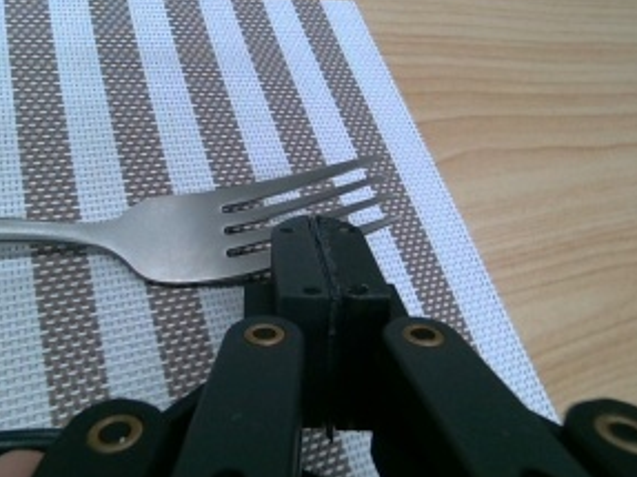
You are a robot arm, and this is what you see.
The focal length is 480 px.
which farther the striped placemat at 25,98 vs pixel 476,187: pixel 476,187
camera-nearest of pixel 456,282 and the fork at 136,231: fork at 136,231
the striped placemat at 25,98–pixel 114,356 distance (millimeters): 71
camera range to pixel 41,307 (millimeters): 97
pixel 114,356 depth estimate (millimeters): 98
